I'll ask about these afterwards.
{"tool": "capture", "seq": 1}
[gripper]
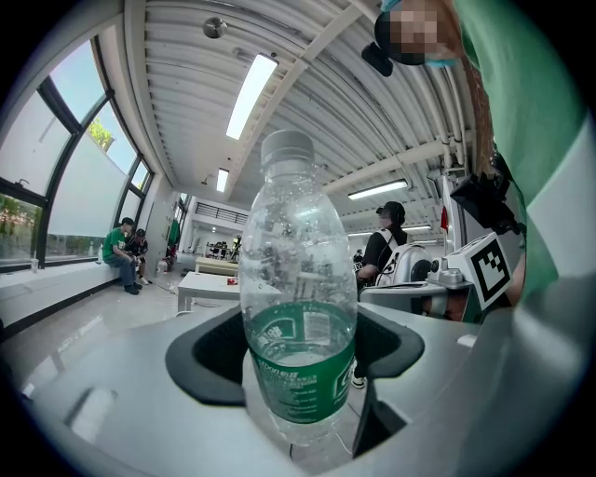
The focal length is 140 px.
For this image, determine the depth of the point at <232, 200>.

About 438 centimeters.

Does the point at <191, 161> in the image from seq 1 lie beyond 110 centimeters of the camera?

Yes.

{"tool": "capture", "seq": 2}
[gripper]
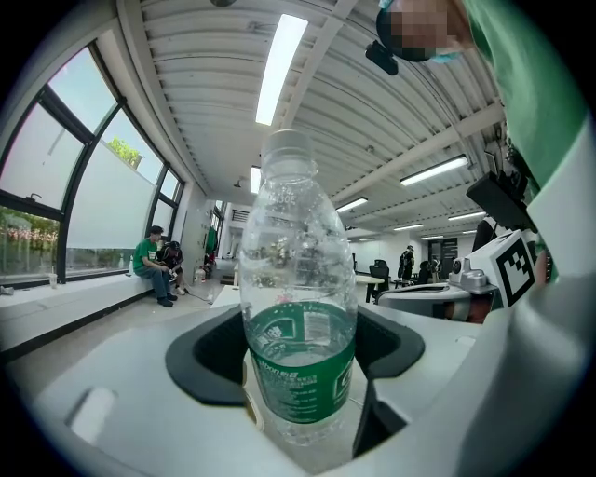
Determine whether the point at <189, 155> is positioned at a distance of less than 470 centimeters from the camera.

Yes.

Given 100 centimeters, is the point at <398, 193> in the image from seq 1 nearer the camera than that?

No.

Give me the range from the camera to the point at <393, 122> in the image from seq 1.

About 128 centimeters.

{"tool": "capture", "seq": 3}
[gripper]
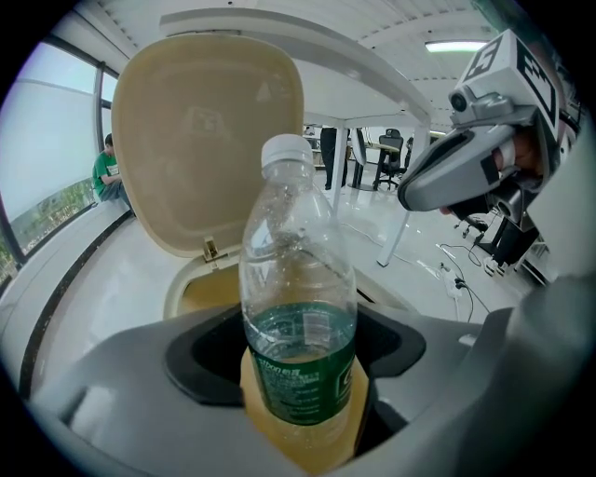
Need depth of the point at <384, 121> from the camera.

About 50 centimeters.

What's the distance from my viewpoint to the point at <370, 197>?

About 180 centimeters.

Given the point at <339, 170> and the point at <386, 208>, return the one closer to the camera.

The point at <339, 170>.

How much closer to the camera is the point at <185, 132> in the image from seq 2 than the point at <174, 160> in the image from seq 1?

77 centimeters.

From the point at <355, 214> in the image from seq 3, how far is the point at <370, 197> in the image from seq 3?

About 76 centimeters.

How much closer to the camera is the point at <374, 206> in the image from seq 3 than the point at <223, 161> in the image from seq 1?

109 centimeters.

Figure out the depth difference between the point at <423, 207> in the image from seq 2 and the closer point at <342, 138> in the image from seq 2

About 157 centimeters.

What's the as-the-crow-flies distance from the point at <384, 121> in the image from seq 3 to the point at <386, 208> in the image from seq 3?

About 117 centimeters.

